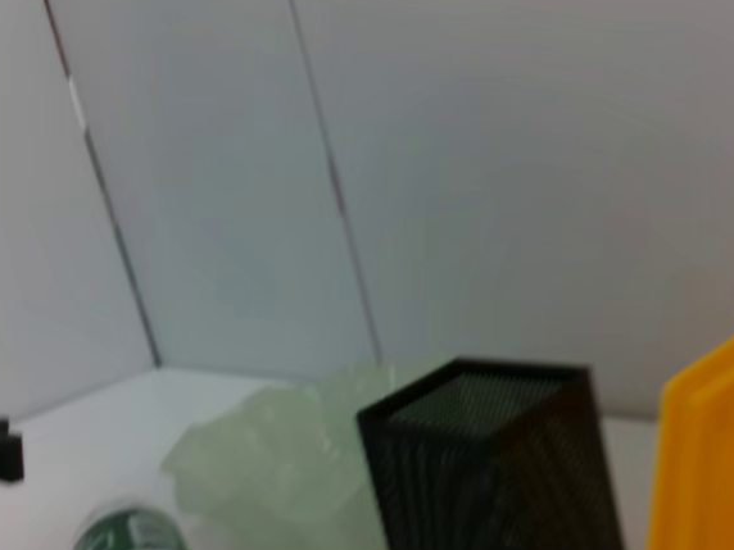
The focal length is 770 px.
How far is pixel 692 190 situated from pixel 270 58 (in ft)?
1.209

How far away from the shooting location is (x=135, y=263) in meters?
0.937

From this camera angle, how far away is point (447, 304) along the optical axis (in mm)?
606

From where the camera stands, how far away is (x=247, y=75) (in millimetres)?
691

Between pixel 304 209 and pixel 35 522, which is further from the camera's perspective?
pixel 304 209

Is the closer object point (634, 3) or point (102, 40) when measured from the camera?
point (634, 3)

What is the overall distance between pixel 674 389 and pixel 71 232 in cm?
79.2

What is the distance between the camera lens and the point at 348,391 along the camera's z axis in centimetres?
57.0

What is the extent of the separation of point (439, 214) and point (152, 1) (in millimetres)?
381

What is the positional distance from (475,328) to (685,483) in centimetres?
34.8

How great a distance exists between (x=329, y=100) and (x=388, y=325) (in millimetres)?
193

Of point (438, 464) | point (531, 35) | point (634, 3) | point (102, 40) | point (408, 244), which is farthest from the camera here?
point (102, 40)

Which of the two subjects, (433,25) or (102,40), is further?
(102,40)

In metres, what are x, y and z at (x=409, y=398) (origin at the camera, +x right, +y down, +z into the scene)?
(0.019, 0.055, 0.344)

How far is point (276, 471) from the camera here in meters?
0.525

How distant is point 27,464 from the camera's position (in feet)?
2.325

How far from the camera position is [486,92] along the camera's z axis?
0.524m

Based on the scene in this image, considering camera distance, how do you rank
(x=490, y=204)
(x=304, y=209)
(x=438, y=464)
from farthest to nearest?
1. (x=304, y=209)
2. (x=490, y=204)
3. (x=438, y=464)

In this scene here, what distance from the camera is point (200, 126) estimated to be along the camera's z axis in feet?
2.499

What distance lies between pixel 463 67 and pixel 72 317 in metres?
0.586

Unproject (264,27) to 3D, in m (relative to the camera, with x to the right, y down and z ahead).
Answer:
(-0.086, -0.208, 0.657)

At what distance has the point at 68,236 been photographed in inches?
35.63

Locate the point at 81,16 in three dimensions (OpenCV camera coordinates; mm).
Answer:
(-309, -281, 850)
